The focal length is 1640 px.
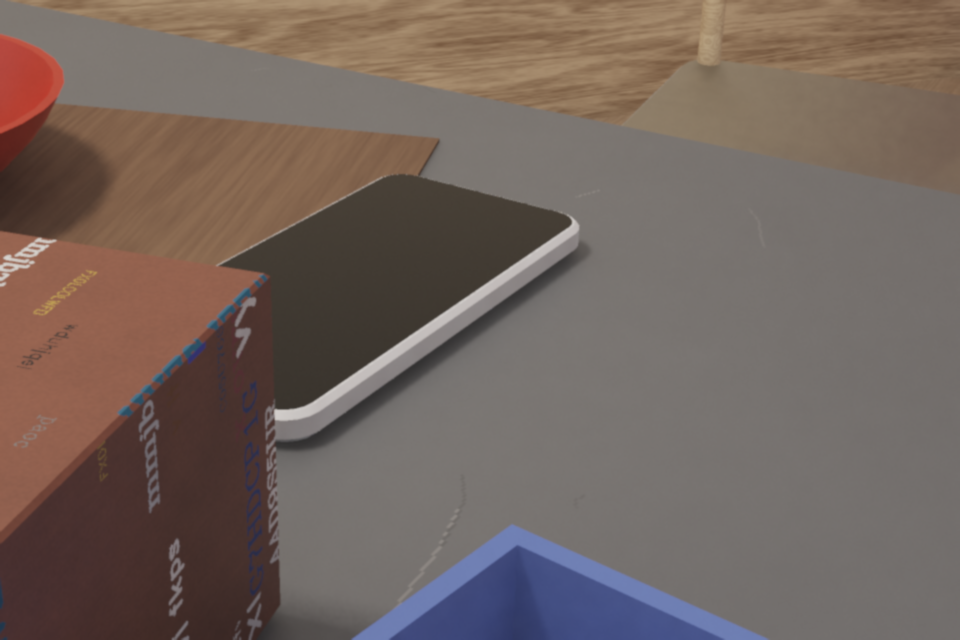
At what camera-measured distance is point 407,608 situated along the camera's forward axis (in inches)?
10.64

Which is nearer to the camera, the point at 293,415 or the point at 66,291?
the point at 66,291

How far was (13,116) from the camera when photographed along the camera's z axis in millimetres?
508

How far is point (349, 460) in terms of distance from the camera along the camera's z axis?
368 mm

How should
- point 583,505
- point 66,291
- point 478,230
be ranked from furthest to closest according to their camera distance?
1. point 478,230
2. point 583,505
3. point 66,291

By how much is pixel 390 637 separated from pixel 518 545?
0.03 meters

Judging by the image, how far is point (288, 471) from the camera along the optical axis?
1.192 feet

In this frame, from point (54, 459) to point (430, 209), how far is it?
0.26 meters

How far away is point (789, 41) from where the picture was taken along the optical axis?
10.790 feet

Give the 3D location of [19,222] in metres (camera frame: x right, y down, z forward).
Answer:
(-0.134, -0.028, 0.479)

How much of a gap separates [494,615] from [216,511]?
0.05 metres

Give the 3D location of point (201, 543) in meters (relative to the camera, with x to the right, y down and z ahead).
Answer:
(-0.047, 0.037, 0.274)

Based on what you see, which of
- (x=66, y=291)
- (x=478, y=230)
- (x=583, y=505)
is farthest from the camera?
(x=478, y=230)

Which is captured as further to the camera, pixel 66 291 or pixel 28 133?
pixel 28 133

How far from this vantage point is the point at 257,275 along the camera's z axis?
0.28 m

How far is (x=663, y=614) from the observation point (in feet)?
0.89

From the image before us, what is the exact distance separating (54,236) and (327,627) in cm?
20.0

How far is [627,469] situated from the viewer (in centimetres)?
36.8

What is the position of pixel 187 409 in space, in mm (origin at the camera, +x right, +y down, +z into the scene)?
(-46, 14, 260)

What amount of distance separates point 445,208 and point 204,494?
0.22 metres

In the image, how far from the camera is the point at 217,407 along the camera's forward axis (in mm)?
271

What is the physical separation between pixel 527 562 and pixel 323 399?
100mm
